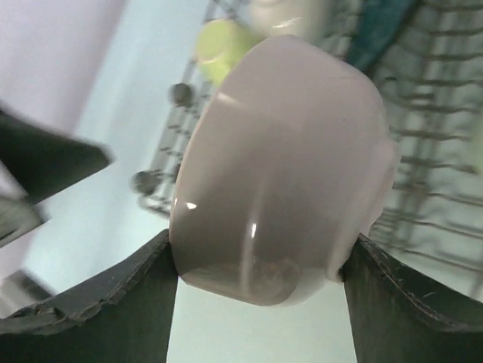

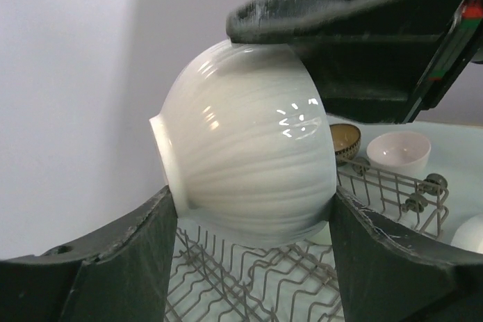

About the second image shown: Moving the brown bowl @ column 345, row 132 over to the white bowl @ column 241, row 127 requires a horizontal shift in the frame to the left.
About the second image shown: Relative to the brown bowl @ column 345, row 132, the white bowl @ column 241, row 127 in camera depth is closer.
